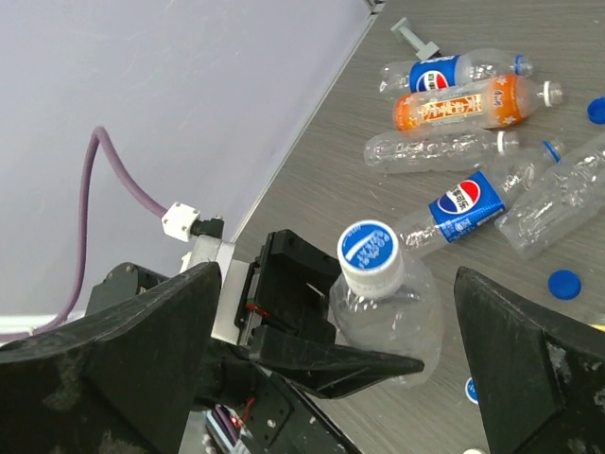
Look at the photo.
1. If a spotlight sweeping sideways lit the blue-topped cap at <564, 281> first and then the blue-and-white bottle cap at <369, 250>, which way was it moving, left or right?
Left
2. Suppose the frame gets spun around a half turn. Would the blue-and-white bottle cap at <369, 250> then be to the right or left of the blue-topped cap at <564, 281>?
Right
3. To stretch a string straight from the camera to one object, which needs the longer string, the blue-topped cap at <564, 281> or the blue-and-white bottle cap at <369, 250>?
The blue-topped cap
